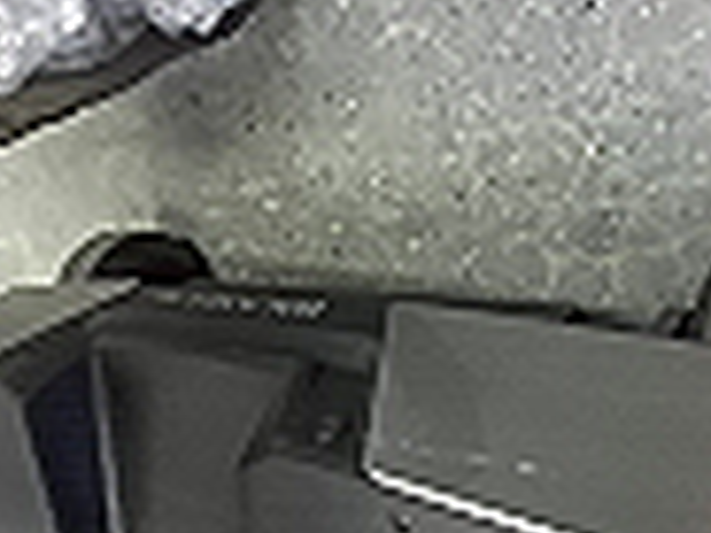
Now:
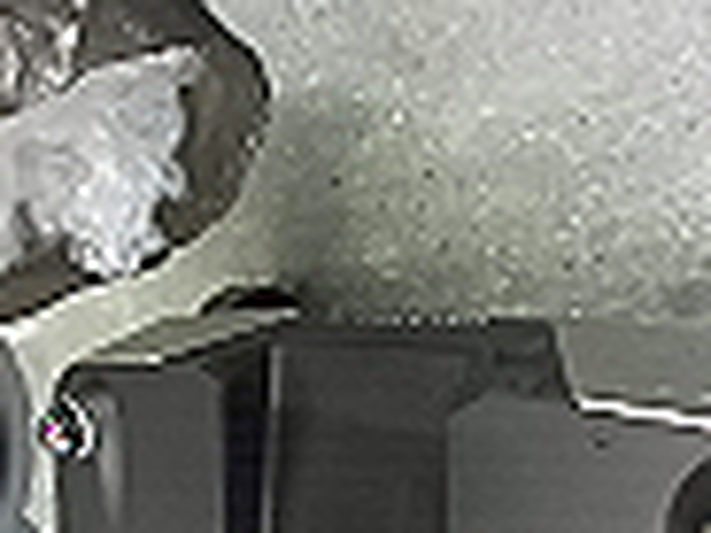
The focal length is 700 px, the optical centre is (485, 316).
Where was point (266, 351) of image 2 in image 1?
[87, 347]
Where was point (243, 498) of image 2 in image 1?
[90, 514]
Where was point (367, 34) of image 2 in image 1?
out of view
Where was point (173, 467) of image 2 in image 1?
[12, 483]
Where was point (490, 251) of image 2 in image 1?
[374, 179]
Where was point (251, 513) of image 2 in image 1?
[104, 528]
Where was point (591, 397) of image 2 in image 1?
[384, 468]
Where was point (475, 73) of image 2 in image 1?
out of view
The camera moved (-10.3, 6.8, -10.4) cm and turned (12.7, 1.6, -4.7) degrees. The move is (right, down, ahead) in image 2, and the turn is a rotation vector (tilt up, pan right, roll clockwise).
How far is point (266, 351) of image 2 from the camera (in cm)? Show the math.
Match in image 1: (87, 347)
Lens distortion: small
With the camera's turn undone = (87, 347) rotated by (-12.7, -1.6, 4.7) degrees = (40, 473)
Parallax in x = 40 - 266 = -226 px
Pixels from centre = 40 - 485 = -445 px
Depth = (focal length * move right - pixels from centre * move ahead) / parallax = (700 * (-10.3) - (-445) * (-10.4)) / (-226) = (-7210 - 4628) / (-226) = -11838 / (-226) = 52.4 cm
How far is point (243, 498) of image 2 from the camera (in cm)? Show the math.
Match in image 1: (90, 514)
Lens distortion: small
With the camera's turn undone = (90, 514) rotated by (-12.7, -1.6, 4.7) degrees = (3, 662)
Parallax in x = 3 - 243 = -240 px
Pixels from centre = 3 - 485 = -482 px
Depth = (focal length * move right - pixels from centre * move ahead) / parallax = (700 * (-10.3) - (-482) * (-10.4)) / (-240) = (-7210 - 5012.8) / (-240) = -12222.8 / (-240) = 50.9 cm
